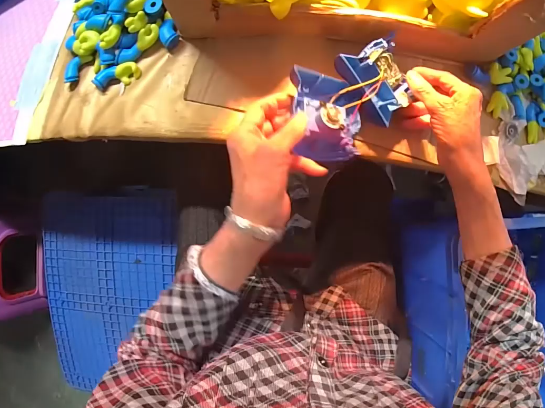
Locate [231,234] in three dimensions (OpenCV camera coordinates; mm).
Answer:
(-37, 26, 284)

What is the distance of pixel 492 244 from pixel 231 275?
267 millimetres

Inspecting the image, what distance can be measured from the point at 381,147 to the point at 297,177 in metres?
0.741

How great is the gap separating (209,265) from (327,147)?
176 mm

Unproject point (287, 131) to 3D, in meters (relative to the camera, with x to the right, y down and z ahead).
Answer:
(0.012, -0.066, 0.292)

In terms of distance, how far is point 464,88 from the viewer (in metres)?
0.289

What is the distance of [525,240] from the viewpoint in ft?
2.171

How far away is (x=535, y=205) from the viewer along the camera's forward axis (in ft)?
2.402

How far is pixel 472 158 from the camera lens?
27.0cm

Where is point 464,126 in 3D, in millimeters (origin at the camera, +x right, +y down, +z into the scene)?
(183, -83, 273)

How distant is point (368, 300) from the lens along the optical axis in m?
0.482

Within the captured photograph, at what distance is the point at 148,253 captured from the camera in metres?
0.778

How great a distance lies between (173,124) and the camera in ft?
1.215

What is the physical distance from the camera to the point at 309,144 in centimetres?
35.4

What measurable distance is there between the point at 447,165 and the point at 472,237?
8.3 centimetres

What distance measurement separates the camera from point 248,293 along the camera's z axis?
488 mm
